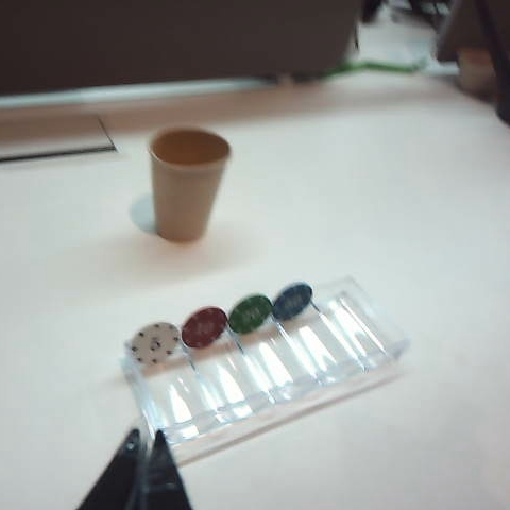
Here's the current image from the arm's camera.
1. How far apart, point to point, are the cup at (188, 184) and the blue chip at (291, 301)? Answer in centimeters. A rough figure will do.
13 cm
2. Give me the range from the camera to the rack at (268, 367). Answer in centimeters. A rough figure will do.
About 37 cm.
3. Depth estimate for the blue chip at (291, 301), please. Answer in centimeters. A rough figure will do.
That's 39 cm.
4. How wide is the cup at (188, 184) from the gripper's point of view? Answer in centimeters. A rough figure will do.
Something like 6 cm.
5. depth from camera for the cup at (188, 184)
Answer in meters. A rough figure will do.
Depth: 0.41 m.
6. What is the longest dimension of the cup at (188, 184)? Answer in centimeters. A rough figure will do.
Roughly 11 cm.
